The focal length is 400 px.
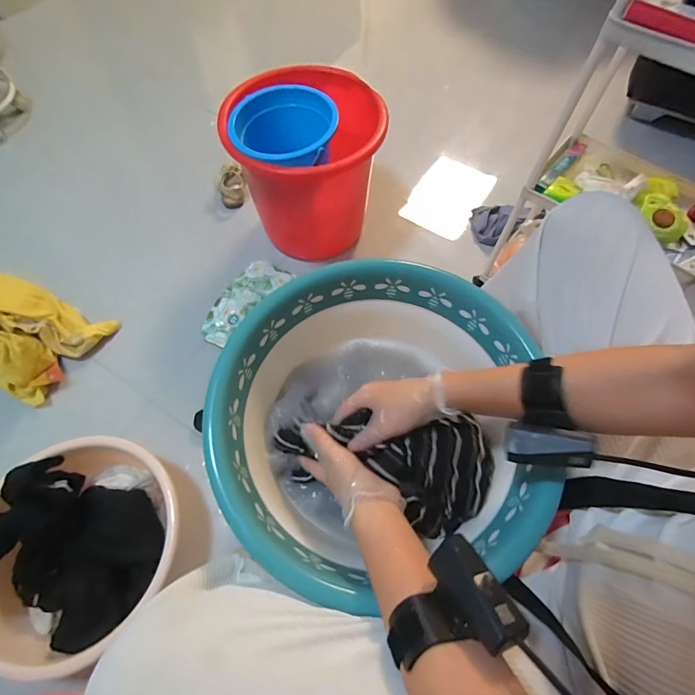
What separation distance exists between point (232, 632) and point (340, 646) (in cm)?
8.1

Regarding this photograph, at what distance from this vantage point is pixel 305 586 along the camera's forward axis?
13.73 inches

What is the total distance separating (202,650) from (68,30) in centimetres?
226.7

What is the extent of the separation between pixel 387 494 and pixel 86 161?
5.843ft

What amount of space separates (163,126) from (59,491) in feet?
4.734

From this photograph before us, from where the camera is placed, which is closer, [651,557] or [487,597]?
[487,597]

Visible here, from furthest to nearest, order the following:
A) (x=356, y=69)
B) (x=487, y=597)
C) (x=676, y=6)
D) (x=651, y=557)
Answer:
(x=356, y=69)
(x=676, y=6)
(x=651, y=557)
(x=487, y=597)

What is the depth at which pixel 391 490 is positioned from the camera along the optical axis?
0.394 metres

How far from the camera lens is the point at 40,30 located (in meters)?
1.533

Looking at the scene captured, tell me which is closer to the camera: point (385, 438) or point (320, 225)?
point (385, 438)

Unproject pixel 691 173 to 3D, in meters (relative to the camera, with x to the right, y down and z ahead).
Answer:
(1.132, -0.571, 1.299)

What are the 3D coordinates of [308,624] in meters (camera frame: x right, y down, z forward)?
(-0.030, 0.218, 0.311)

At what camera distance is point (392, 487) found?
1.319 ft

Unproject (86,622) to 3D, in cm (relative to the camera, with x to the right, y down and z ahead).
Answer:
(-38.1, 40.1, 57.7)

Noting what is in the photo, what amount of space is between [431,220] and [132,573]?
6.372 feet

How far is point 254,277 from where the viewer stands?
928 mm

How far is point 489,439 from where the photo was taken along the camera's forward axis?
0.495m

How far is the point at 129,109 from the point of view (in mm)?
1485

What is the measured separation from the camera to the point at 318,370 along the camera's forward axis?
561 mm

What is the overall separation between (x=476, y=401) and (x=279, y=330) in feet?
0.804

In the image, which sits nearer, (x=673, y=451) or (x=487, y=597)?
(x=487, y=597)

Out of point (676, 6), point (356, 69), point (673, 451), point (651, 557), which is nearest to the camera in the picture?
point (651, 557)

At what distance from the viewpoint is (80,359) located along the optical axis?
86.0 centimetres
